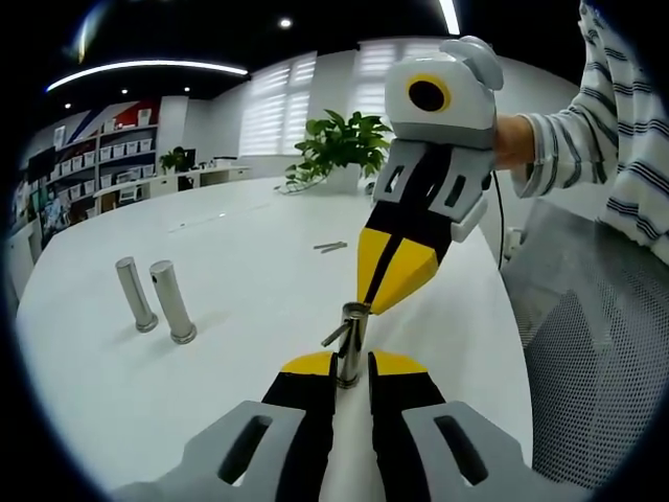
point (443, 300) depth (cm) = 24
depth reading for point (188, 274) (cm) = 22
estimated 3D distance, point (338, 122) to point (188, 274) (cm) = 83
closest to lens, point (372, 360) or point (381, 268) = point (372, 360)
